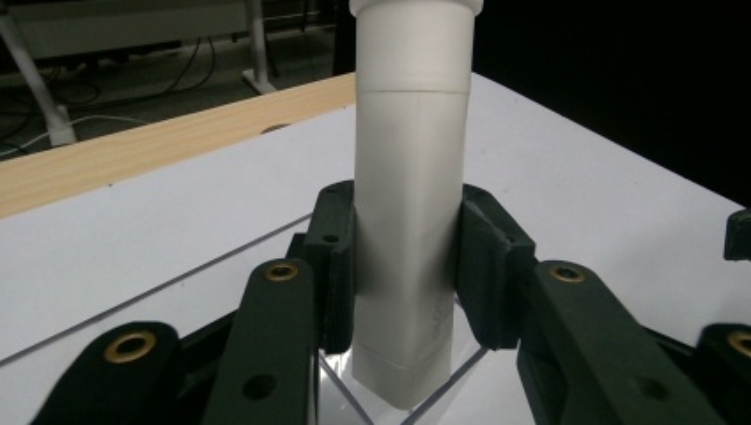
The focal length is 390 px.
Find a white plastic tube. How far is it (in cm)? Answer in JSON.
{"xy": [415, 32], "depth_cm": 8.4}
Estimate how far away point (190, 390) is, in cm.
6.0
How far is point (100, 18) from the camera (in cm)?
116.9
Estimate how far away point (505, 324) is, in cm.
7.8
